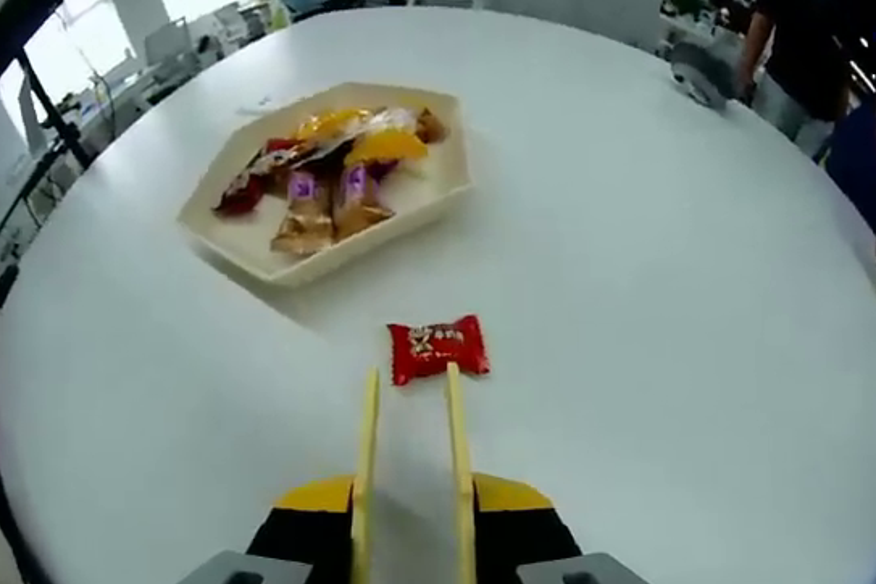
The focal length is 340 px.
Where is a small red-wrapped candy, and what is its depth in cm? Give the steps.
Position in the image: (425, 350)
Edges: (392, 355), (482, 344)
Size in the image = √((482 − 392)² + (355 − 344)²) = 91 px
True size ≈ 4.1 cm
Distance from the camera = focal length × true size ÷ size in the image = 340 × 4.1 ÷ 91 = 15.3 cm
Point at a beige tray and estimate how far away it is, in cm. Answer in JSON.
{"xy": [425, 189], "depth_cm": 20.7}
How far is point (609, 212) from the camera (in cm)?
19.6
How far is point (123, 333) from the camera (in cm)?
18.8
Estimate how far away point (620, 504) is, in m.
0.116
